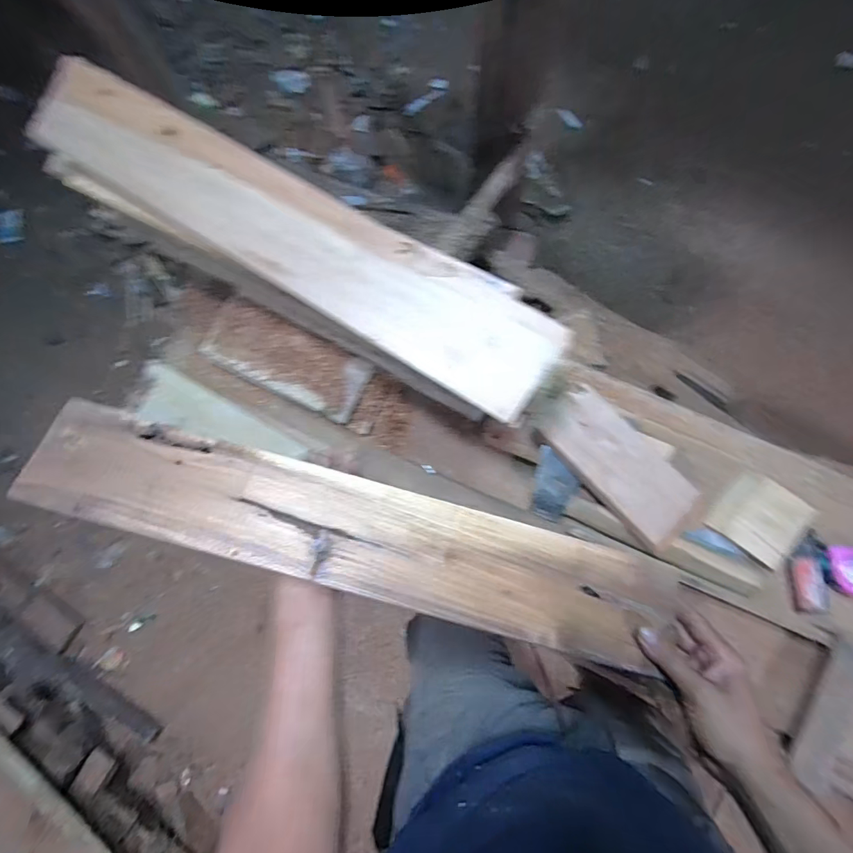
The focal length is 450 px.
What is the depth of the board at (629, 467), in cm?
64.8
